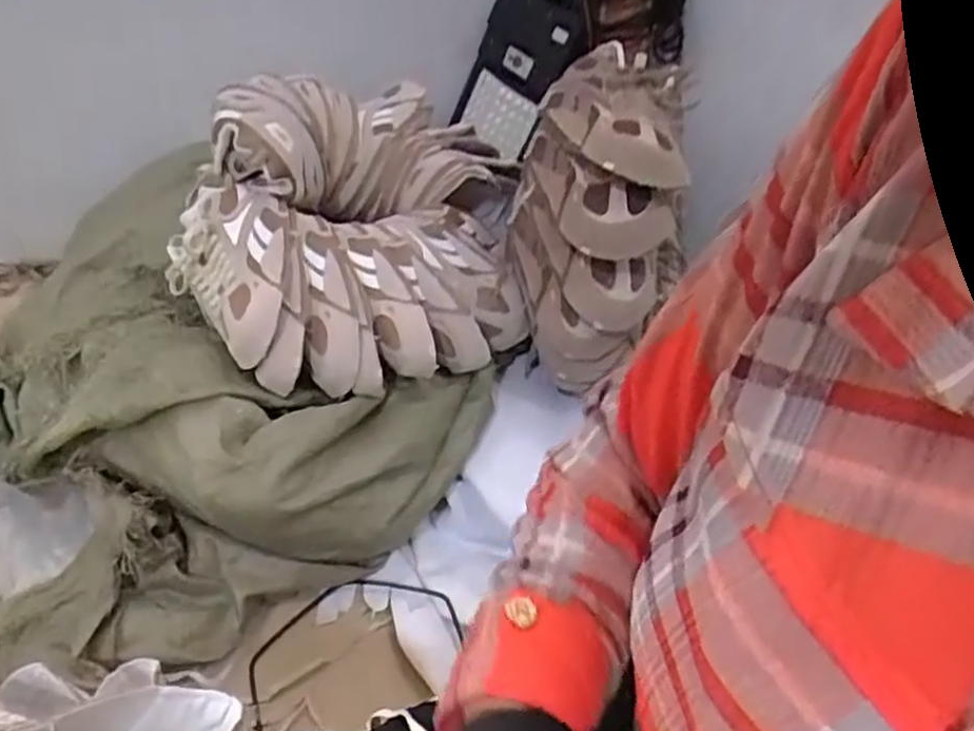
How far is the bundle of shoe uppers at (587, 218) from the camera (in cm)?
86.5
